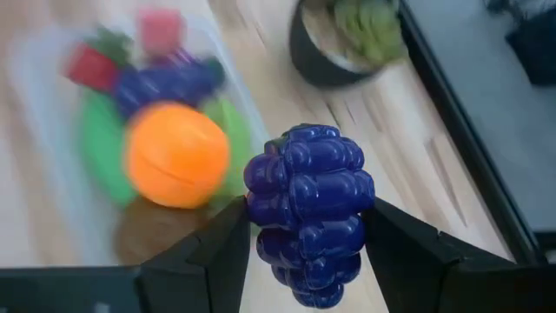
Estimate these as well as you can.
breadth of the orange seen at column 178, row 144 (cm) ... 4.9
camera depth of the orange seen at column 178, row 144 (cm) ... 13.1
